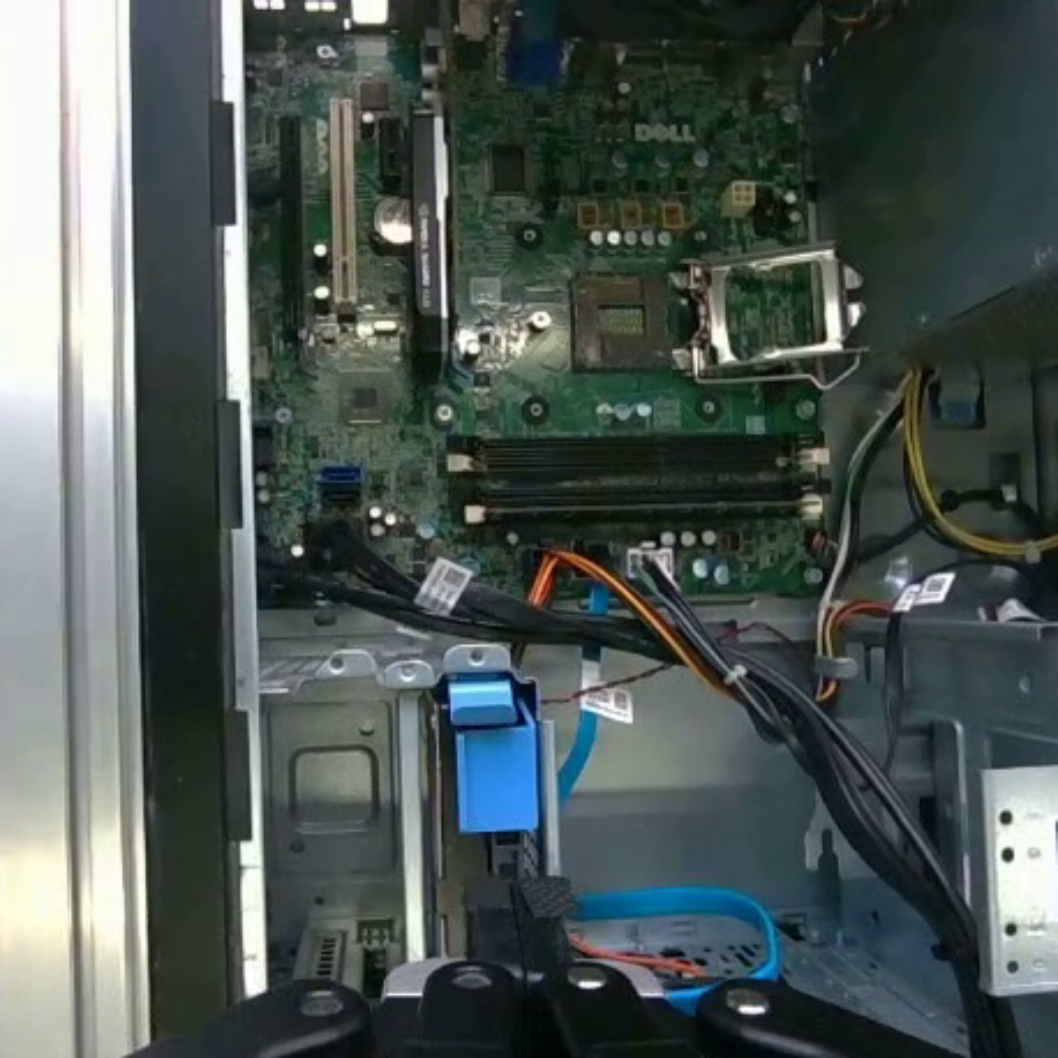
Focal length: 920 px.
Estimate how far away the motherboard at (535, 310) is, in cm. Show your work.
Actual size ≈ 21.6 cm
Opposite edges: (535, 58), (535, 564)
Size in pixels = 564 - 58 = 506 px
Depth = focal length * actual size / size in pixels = 920 * 21.6 / 506 = 39.3 cm
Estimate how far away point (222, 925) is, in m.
0.215
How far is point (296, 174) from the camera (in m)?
0.377
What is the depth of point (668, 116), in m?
0.396
